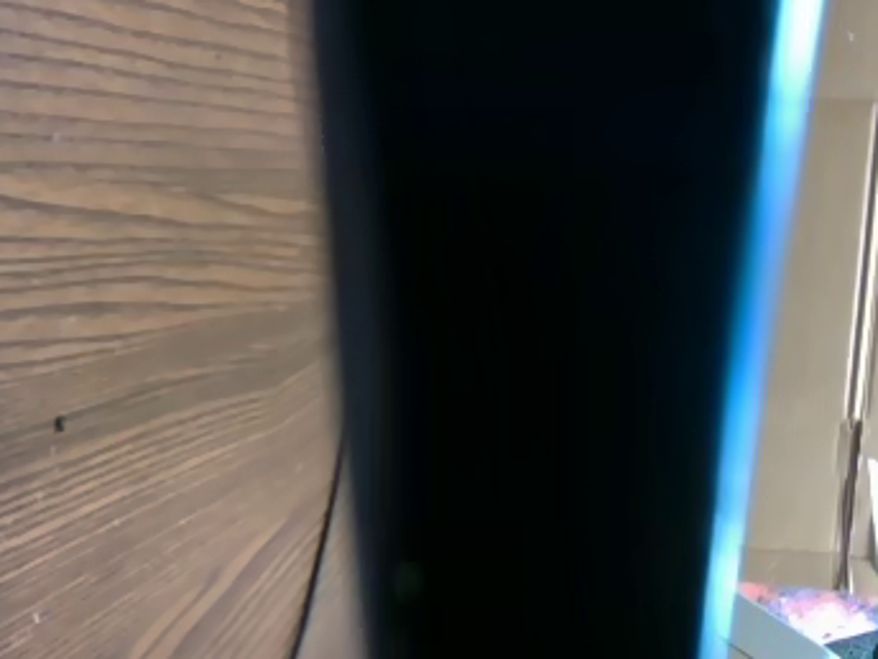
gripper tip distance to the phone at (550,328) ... 5.0 centimeters.
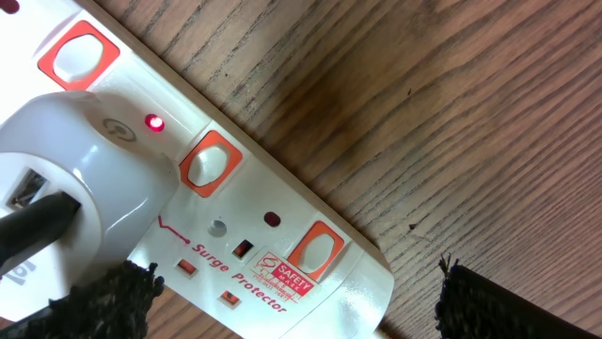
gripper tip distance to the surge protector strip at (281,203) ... 3.2 centimeters.
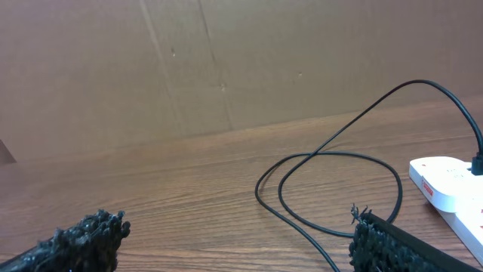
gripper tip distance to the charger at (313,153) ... 39.2 centimeters.
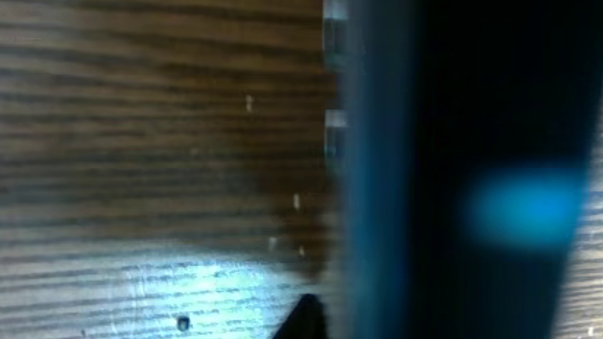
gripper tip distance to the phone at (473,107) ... 5.0 centimeters.
